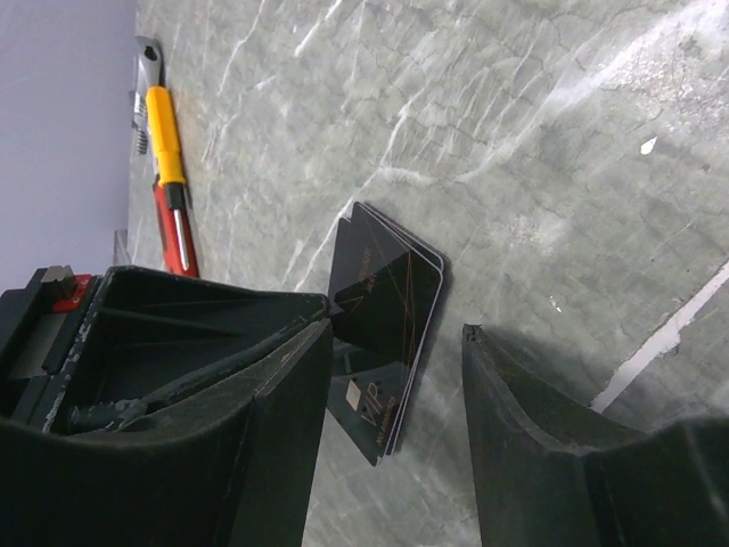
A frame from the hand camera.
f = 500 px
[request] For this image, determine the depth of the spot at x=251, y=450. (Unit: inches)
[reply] 3.1in
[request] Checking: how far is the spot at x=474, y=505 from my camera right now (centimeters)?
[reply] 15.9cm
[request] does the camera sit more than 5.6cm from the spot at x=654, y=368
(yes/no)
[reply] yes
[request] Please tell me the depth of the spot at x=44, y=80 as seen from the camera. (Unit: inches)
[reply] 19.8in
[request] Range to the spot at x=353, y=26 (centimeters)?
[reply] 18.7cm
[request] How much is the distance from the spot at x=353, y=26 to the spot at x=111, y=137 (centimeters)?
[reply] 46.9cm
